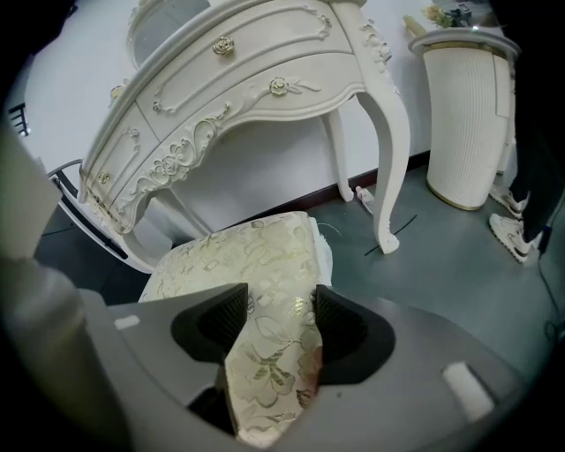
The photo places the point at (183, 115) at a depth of 0.167 meters.
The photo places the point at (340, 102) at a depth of 0.164 meters.
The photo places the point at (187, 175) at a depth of 0.244 meters.
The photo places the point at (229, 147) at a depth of 0.571 meters.
